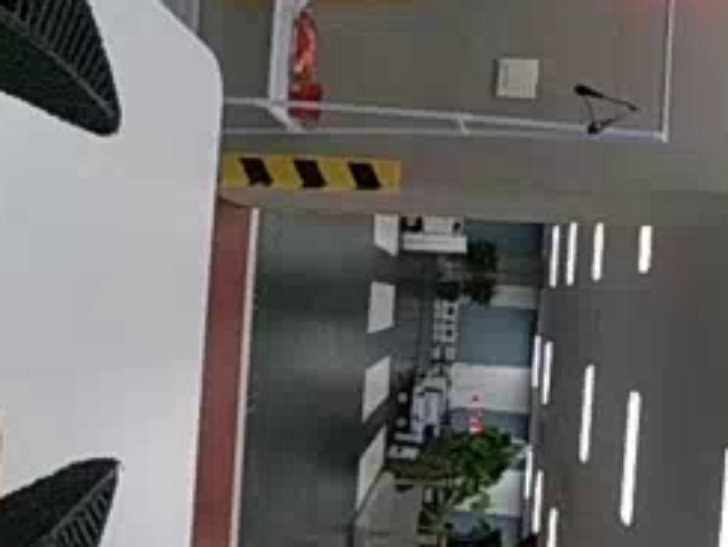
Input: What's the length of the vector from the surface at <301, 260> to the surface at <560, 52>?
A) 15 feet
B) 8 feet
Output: B
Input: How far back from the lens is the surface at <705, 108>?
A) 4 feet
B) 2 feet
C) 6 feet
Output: C
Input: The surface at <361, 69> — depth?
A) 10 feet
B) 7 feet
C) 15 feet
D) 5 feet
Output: B
